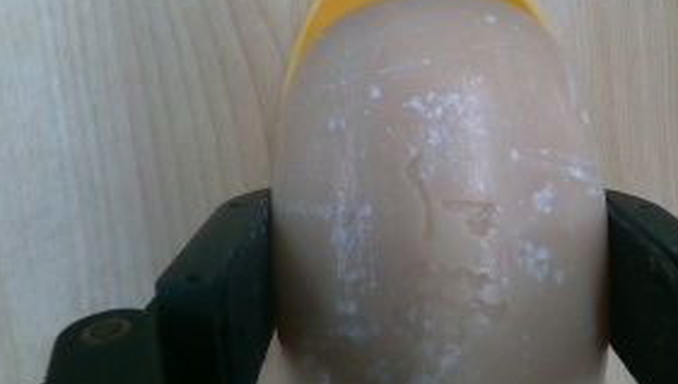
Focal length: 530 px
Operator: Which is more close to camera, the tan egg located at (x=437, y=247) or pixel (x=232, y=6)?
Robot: It looks like the tan egg located at (x=437, y=247) is nearer.
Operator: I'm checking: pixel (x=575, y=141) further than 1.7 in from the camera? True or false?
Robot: True.
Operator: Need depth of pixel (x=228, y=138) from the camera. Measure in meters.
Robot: It's about 0.180 m away.
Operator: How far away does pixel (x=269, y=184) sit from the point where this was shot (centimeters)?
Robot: Roughly 18.0 cm from the viewpoint.
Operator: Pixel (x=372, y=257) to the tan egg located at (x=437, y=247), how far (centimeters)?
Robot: My estimate is 0.9 cm.
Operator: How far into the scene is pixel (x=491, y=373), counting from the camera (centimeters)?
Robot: I'd say 6.6 cm.
